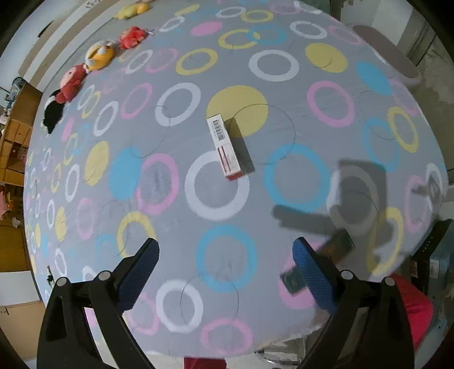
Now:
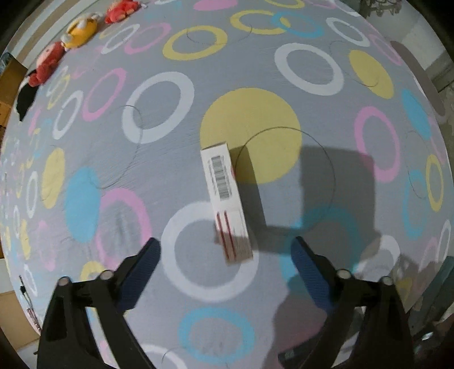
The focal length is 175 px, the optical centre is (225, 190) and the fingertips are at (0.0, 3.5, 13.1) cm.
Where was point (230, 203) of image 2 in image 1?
[224, 141]
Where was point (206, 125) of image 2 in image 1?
[210, 110]
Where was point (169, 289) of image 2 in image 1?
[190, 216]
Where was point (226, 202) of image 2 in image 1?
[222, 141]
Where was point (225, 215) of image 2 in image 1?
[222, 148]
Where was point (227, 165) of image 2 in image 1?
[221, 124]
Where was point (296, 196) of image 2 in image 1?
[268, 141]
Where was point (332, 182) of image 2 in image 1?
[293, 130]
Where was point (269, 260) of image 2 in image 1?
[256, 180]
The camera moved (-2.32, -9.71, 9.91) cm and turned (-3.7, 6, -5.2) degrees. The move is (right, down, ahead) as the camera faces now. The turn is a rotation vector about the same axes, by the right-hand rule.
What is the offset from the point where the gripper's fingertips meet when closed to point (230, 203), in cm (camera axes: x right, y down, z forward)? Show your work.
Match in image 1: (224, 141)
Lens distortion: small
Without the rotation = (224, 141) rotated by (3.7, -6, 5.2) degrees = (211, 128)
Parallax in y = 128 − 203 = -75 px
Pixels from centre = 128 − 190 = -62 px
Depth = (focal length × move down − pixels from centre × move ahead) / parallax = (175 × (-9.71) − (-62) × 9.91) / (-75) = (-1699.25 − (-614.42)) / (-75) = -1084.83 / (-75) = 14.5 cm
Right of the camera = (x − centre x) × depth / focal length = (230 − 225) × 14.5 / 175 = 0.4 cm
Down from the camera = (y − centre y) × depth / focal length = (203 − 190) × 14.5 / 175 = 1.1 cm
Offset = (right, down, depth) − fingertips = (0.4, 1.1, 14.5) − (0.0, 3.5, 13.1) = (0.4, -2.4, 1.4) cm
If I closed now, would that point be between the fingertips? no
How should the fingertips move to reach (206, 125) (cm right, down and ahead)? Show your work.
Match in image 1: (210, 110)
Lens distortion: too large to triangulate
Estimated depth ≈ 18.0 cm
Right of the camera ≈ -2.0 cm
Down from the camera ≈ -7.1 cm
Offset = (right, down, depth) − fingertips = (-2.0, -7.1, 18.0) − (0.0, 3.5, 13.1) = (-2.0, -10.6, 4.9) cm
If I closed now, would that point be between the fingertips? no
